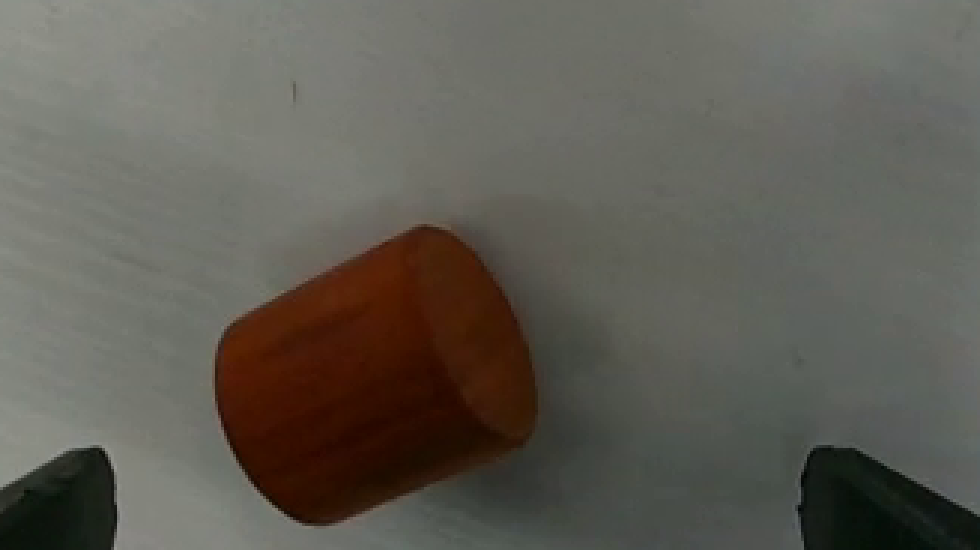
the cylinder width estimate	36 millimeters.
